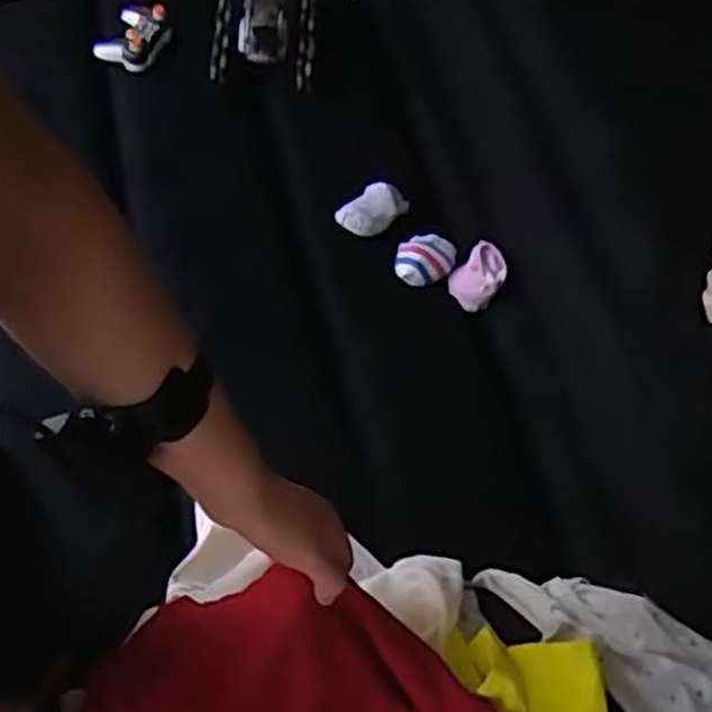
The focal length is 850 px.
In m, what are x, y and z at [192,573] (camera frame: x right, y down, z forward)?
(-0.189, 0.250, 0.953)

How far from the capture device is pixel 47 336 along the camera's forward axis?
433mm

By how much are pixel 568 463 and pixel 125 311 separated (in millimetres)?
690

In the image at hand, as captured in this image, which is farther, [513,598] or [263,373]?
[263,373]

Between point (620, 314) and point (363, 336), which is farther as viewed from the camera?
point (363, 336)

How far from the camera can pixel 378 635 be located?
61.1 cm

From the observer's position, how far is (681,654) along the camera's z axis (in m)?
0.685

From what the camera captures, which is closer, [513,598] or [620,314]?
[513,598]

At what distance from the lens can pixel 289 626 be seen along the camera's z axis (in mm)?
627

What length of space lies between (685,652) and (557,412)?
38.4 cm

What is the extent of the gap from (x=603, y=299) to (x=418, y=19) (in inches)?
22.86

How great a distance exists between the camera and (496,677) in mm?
628

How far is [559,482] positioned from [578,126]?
0.473 m

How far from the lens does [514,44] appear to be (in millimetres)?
1188

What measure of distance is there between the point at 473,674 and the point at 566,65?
806 mm

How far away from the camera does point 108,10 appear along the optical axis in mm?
1368

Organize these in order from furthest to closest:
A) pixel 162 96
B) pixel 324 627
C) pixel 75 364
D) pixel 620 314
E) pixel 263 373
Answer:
pixel 162 96 > pixel 263 373 > pixel 620 314 > pixel 324 627 > pixel 75 364

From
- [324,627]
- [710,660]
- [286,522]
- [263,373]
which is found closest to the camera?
[286,522]

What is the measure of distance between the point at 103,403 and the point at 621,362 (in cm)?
65.9

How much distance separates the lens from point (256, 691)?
0.617m

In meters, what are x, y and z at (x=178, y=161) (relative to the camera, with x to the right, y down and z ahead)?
(-0.259, -0.282, 1.237)

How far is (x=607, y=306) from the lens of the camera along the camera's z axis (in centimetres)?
100.2

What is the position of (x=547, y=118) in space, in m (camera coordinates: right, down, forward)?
(0.255, -0.318, 1.178)
